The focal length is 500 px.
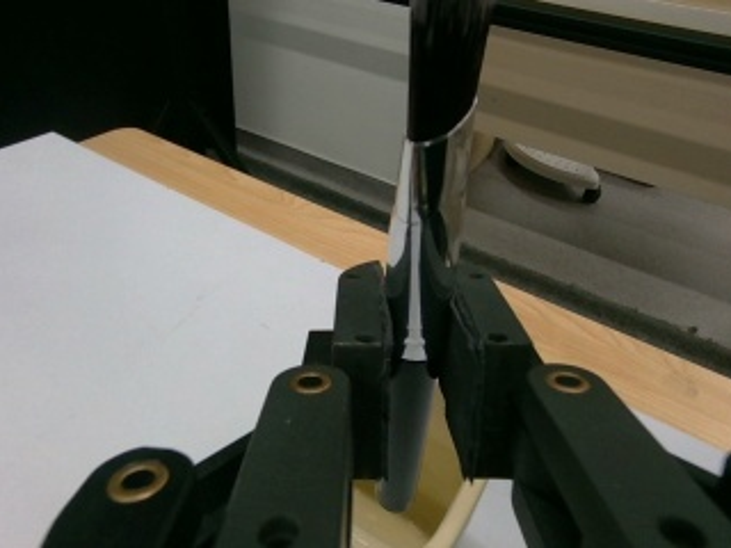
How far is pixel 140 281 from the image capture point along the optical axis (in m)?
0.398

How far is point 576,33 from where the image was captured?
0.867m

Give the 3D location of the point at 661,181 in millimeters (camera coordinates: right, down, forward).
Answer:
(730, -228, 1212)

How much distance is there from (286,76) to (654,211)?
137.3 cm

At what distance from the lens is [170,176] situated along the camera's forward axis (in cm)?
56.6

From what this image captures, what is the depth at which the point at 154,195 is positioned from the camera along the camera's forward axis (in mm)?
500

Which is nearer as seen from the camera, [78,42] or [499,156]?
[78,42]

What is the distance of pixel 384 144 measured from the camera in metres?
1.577

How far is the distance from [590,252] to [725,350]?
0.449m

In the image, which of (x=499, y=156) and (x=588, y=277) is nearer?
(x=588, y=277)

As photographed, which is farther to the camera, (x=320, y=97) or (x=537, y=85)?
(x=320, y=97)

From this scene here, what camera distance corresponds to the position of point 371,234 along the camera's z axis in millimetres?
503

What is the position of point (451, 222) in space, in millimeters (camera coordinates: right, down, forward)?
(14, -8, 80)

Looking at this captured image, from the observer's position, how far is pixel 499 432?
0.077 meters

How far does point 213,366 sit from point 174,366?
26mm

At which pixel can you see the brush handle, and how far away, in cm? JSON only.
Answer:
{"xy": [439, 103], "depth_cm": 7.0}

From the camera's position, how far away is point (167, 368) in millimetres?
333

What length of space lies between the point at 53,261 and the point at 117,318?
98 mm
